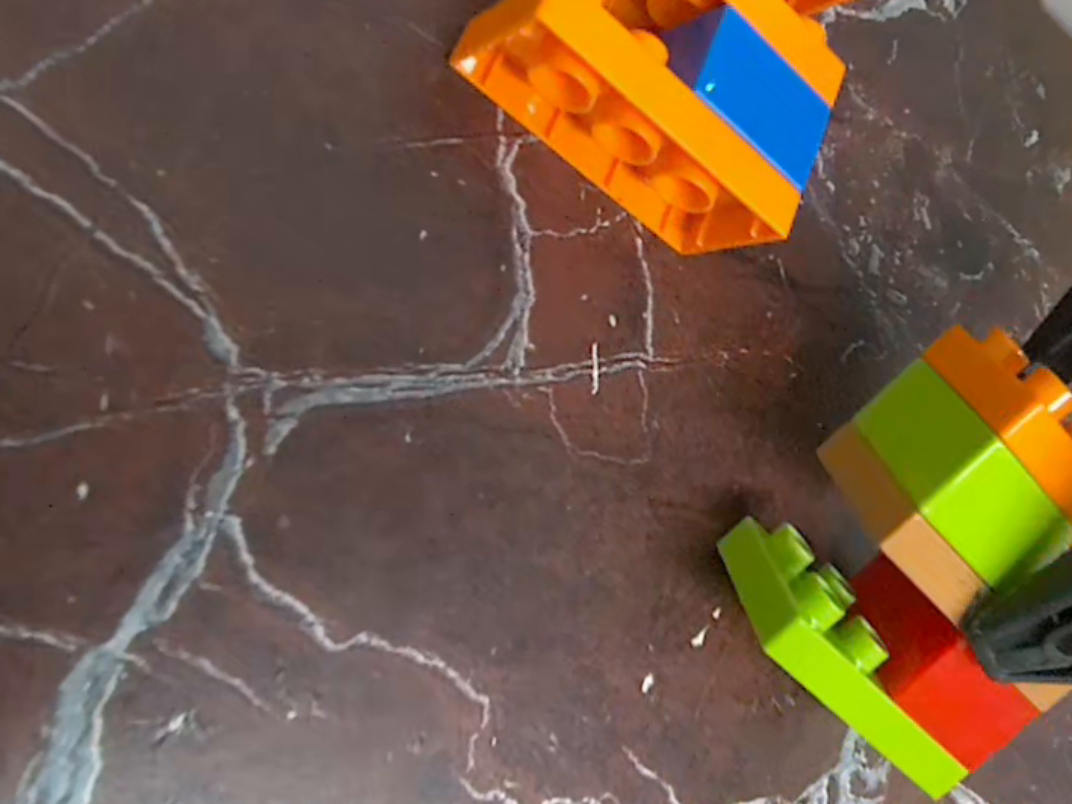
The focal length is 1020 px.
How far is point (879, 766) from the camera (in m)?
0.25
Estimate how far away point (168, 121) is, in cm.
15.8
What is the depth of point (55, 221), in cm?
14.8
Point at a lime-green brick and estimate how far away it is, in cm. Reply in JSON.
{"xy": [799, 594], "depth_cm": 20.0}
